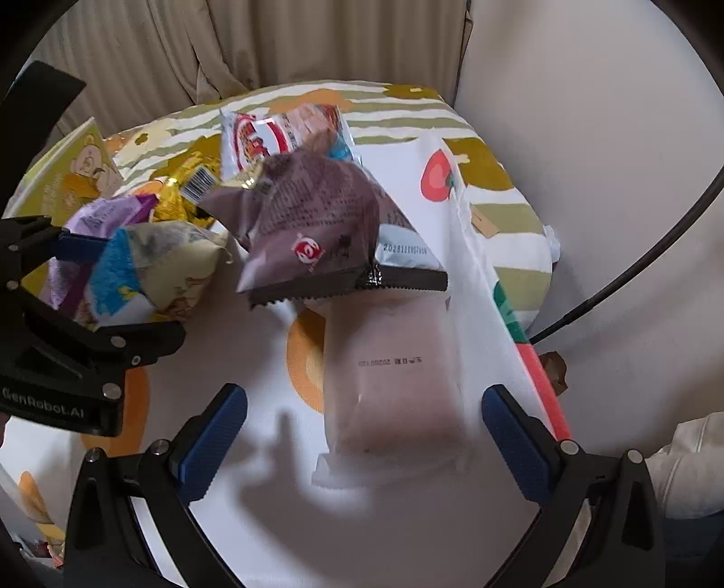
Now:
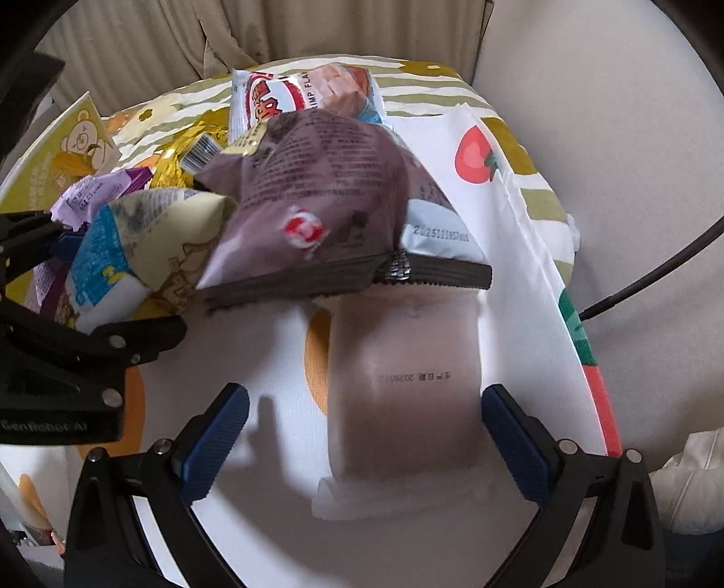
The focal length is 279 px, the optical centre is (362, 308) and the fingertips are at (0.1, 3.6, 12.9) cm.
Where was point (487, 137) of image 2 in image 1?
[448, 159]
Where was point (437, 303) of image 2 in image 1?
[409, 303]
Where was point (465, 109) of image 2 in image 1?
[433, 134]
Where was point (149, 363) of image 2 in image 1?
[149, 366]
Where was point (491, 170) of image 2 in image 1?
[449, 189]
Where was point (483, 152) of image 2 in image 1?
[444, 172]
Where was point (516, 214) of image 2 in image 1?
[463, 225]
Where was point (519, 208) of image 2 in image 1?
[466, 220]
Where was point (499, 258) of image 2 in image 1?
[452, 263]
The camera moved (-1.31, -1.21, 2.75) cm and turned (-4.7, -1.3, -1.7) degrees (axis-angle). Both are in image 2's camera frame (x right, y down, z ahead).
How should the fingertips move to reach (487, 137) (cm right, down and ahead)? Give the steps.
In image 1: (448, 159)
Lens distortion: too large to triangulate
Depth by eye ≈ 17.7 cm
Right of the camera ≈ 10.0 cm
Down from the camera ≈ -13.8 cm
Offset = (right, down, depth) − fingertips = (10.0, -13.8, 17.7) − (0.1, 3.6, 12.9) = (9.9, -17.4, 4.8) cm
If I closed now, would that point be between the fingertips? no
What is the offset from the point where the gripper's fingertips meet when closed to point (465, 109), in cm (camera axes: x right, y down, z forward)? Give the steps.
In image 1: (433, 134)
Lens distortion: too large to triangulate
Depth by eye ≈ 20.6 cm
Right of the camera ≈ 10.0 cm
Down from the camera ≈ -19.3 cm
Offset = (right, down, depth) − fingertips = (10.0, -19.3, 20.6) − (0.1, 3.6, 12.9) = (9.9, -22.9, 7.7) cm
If I closed now, would that point be between the fingertips? no
